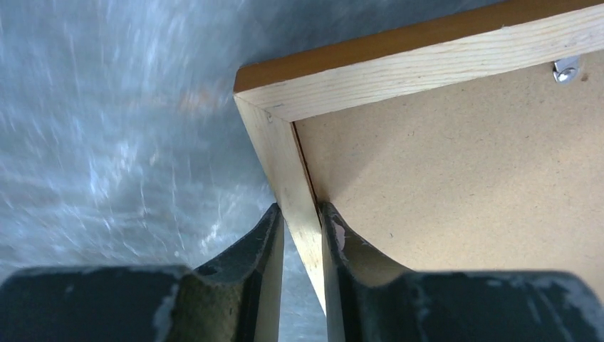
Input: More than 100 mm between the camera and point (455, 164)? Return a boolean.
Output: true
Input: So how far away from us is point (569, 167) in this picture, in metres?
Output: 0.145 m
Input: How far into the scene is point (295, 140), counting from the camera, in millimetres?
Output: 117 mm
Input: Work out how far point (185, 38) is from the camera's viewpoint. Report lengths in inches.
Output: 4.1 in
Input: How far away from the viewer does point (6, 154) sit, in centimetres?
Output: 12.8 cm
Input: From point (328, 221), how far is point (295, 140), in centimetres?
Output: 3.3 cm
